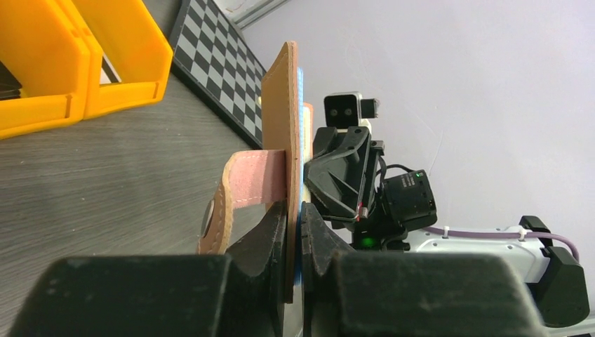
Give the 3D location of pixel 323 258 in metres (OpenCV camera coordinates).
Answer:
(0.007, 0.023, 0.077)

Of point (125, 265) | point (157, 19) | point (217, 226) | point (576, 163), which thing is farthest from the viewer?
point (576, 163)

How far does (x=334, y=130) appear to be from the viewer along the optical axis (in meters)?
0.327

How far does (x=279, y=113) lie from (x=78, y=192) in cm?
25.1

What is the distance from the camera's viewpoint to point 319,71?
0.810 m

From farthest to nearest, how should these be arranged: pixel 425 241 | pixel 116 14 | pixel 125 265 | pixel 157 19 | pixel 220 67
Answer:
pixel 220 67, pixel 157 19, pixel 425 241, pixel 116 14, pixel 125 265

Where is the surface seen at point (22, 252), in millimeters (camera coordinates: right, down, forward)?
(-206, 62, 224)

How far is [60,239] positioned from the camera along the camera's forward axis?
25.0cm

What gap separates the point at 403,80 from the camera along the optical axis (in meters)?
0.748

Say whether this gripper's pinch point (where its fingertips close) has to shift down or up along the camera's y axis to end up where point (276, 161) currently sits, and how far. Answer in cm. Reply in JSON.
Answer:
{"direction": "up", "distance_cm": 2.1}

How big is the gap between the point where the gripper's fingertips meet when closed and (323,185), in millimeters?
107

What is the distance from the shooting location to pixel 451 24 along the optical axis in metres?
0.707

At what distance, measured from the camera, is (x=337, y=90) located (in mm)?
800

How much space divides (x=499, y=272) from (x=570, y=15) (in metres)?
0.903

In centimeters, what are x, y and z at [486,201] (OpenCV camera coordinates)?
(45.2, 7.8, 71.7)

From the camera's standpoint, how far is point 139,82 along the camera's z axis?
367 mm

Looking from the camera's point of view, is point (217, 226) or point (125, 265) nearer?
point (125, 265)

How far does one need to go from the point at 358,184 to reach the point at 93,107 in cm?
25.9

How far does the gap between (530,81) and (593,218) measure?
0.331m

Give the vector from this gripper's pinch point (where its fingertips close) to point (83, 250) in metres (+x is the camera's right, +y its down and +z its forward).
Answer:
(-0.184, 0.053, 0.113)

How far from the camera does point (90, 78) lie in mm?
258

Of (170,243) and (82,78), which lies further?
(170,243)

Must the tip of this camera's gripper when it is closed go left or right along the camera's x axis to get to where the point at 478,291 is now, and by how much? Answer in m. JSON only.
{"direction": "right", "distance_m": 0.022}

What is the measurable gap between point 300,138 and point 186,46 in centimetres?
47.1

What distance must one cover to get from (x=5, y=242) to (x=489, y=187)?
831mm

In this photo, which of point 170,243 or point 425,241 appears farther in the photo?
point 425,241

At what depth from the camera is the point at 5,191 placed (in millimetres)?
229
